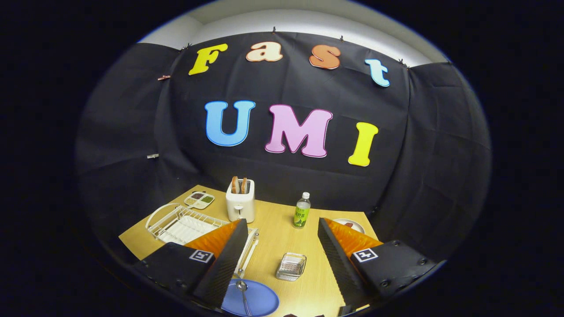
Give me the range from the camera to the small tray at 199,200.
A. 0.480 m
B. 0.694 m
B. 0.694 m

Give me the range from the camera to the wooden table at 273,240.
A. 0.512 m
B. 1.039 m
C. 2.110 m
A. 0.512 m

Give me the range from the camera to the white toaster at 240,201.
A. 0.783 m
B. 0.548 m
B. 0.548 m

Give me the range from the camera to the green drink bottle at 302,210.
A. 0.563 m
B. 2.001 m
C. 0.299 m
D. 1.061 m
A. 0.563 m

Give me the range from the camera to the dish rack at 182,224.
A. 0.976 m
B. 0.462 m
B. 0.462 m

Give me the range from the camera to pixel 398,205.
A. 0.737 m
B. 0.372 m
A. 0.737 m

